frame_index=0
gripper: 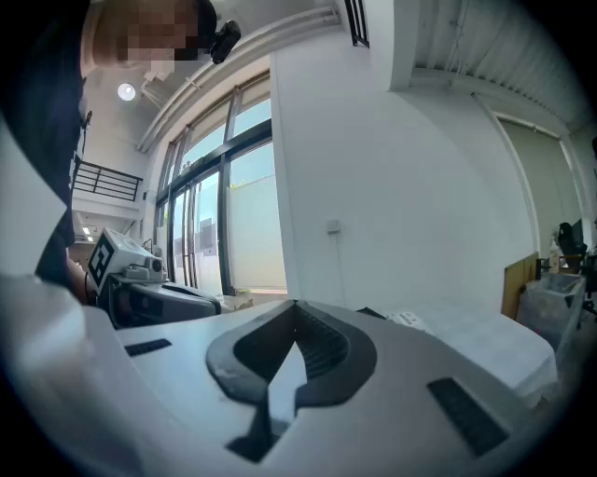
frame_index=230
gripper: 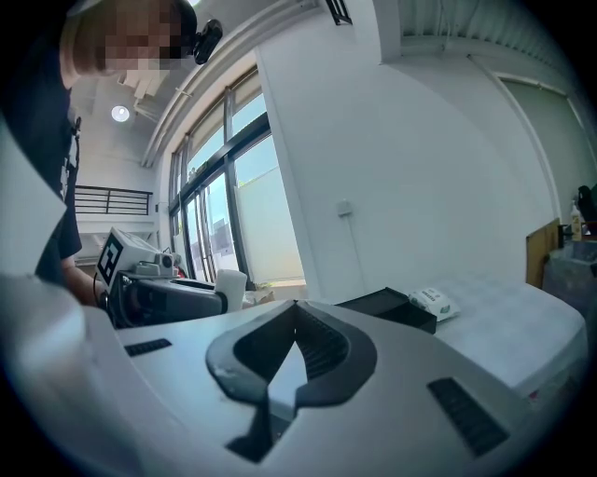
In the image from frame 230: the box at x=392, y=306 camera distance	37.9 centimeters
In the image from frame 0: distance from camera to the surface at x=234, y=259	156.4 centimeters
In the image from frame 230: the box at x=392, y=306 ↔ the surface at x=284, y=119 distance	148.2 centimeters
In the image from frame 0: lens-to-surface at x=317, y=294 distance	90.6 centimeters
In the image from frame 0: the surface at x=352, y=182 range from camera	88.8 centimeters
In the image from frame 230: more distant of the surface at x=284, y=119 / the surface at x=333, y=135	the surface at x=284, y=119
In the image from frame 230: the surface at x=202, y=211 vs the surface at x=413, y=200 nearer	the surface at x=413, y=200
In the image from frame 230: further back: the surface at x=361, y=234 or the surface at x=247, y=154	the surface at x=247, y=154
